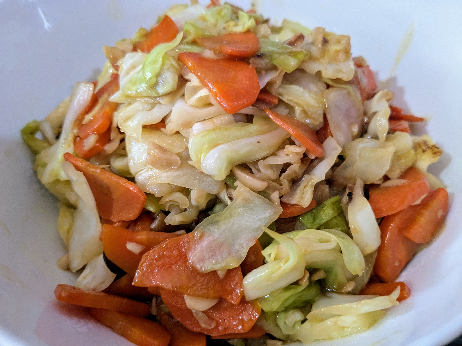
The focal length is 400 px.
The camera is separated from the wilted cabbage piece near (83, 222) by 19.3 cm.
